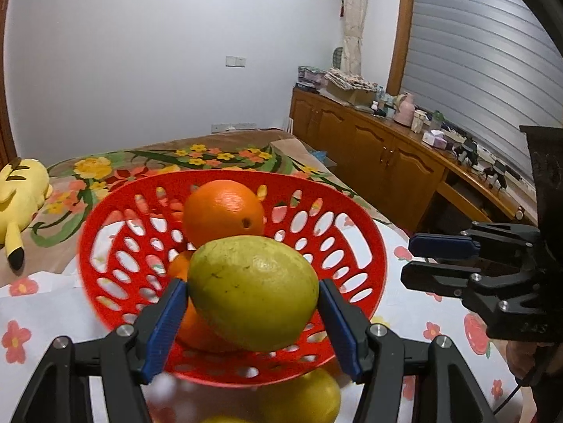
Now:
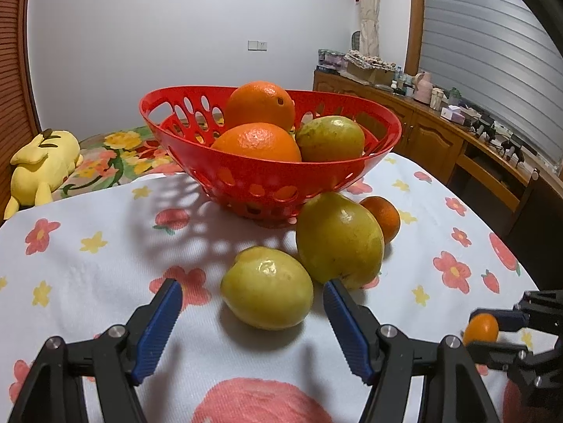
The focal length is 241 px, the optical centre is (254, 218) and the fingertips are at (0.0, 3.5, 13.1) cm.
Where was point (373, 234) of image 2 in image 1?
[329, 409]
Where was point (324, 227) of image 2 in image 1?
[284, 407]
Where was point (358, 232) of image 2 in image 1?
[314, 413]
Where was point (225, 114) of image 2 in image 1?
[186, 230]
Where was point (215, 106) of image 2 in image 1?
[174, 198]
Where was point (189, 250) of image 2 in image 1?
[158, 386]
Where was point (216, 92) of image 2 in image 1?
[177, 179]
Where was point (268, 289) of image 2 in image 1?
out of view
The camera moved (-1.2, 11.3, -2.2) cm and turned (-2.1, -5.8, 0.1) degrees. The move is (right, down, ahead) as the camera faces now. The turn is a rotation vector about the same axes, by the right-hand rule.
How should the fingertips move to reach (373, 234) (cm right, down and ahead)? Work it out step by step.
Same point in image 1: (329, 409)
Lens distortion: too large to triangulate
Depth ≈ 13.7 cm
Right of the camera ≈ 7.5 cm
Down from the camera ≈ 1.0 cm
Offset = (right, down, depth) − fingertips = (7.5, 1.0, 13.7) − (0.0, 3.5, 13.1) = (7.5, -2.5, 0.6) cm
Between the fingers? no
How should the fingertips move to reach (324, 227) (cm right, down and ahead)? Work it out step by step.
Same point in image 1: (284, 407)
Lens distortion: too large to triangulate
Depth ≈ 14.3 cm
Right of the camera ≈ 4.3 cm
Down from the camera ≈ 0.5 cm
Offset = (right, down, depth) − fingertips = (4.3, 0.5, 14.3) − (0.0, 3.5, 13.1) = (4.3, -3.0, 1.2) cm
Between the fingers? no
